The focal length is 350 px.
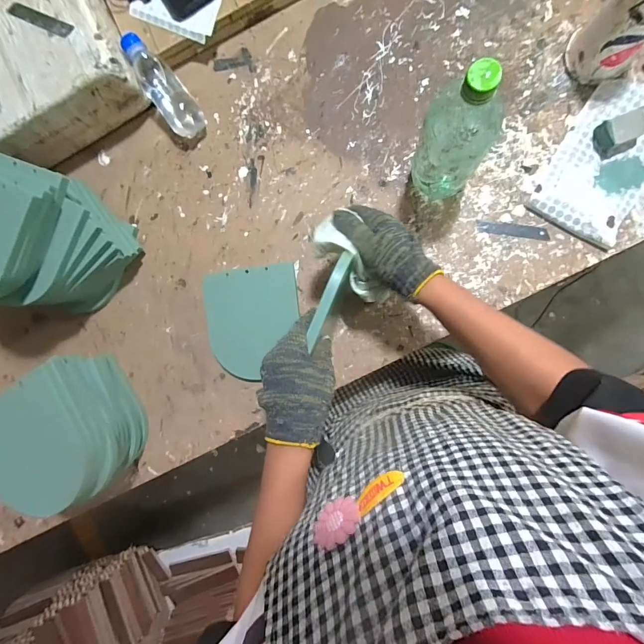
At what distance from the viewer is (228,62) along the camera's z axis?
0.551 m

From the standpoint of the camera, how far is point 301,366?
1.176ft

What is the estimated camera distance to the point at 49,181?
44.4 cm

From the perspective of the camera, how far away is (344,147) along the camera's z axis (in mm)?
528

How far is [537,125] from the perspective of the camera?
49.6 centimetres

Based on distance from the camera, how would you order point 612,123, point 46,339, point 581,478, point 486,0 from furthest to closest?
point 46,339
point 486,0
point 612,123
point 581,478

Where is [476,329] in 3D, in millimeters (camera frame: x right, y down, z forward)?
(164, 8, 367)

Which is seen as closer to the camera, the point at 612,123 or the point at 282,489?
the point at 282,489

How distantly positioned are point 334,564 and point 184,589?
1570 mm

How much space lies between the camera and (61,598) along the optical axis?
124.4 cm

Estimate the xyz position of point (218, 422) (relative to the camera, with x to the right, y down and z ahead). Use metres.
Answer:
(-0.168, 0.162, 0.560)

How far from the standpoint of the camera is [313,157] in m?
0.535

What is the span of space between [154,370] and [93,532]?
1.374 metres

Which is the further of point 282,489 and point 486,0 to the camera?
point 486,0

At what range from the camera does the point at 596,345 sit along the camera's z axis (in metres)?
1.310

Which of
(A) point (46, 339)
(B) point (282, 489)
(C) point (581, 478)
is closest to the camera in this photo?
(C) point (581, 478)

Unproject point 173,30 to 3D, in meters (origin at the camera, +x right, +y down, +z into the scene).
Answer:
(-0.222, -0.437, 0.519)

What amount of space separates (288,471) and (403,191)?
41.5cm

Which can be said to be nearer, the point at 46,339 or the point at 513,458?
the point at 513,458

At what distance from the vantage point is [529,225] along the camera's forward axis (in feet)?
1.618

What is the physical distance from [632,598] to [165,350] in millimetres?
580

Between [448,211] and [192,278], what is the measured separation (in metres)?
0.409

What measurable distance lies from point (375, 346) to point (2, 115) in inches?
24.48
